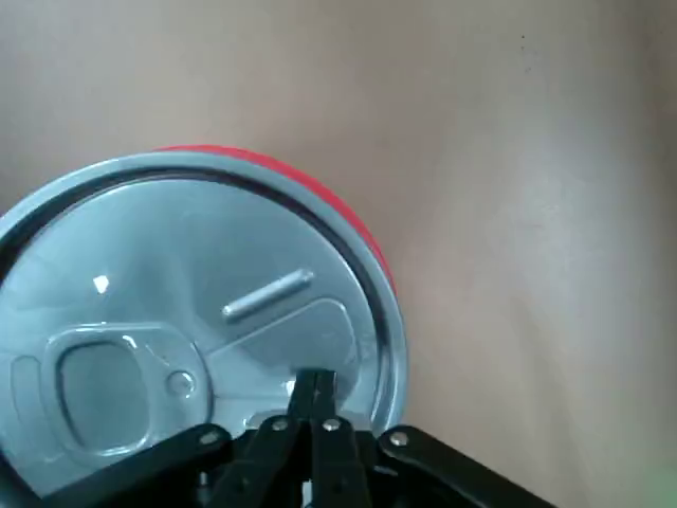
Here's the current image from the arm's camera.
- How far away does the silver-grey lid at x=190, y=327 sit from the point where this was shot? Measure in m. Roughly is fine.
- From the viewpoint of this photo, the silver-grey lid at x=190, y=327 is 0.16 metres away.
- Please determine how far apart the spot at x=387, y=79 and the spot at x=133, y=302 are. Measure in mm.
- The spot at x=133, y=302 lies at a distance from the spot at x=387, y=79 of about 285 millimetres.
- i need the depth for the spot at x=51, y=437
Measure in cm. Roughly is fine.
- Relative to the camera, the spot at x=51, y=437 sits at a depth of 16 centimetres.
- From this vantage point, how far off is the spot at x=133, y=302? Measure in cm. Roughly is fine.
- Seen from the camera, the spot at x=133, y=302 lies at a depth of 16 centimetres.
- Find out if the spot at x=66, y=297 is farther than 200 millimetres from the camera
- No.
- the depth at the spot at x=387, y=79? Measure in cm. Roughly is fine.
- The spot at x=387, y=79 sits 35 centimetres from the camera.
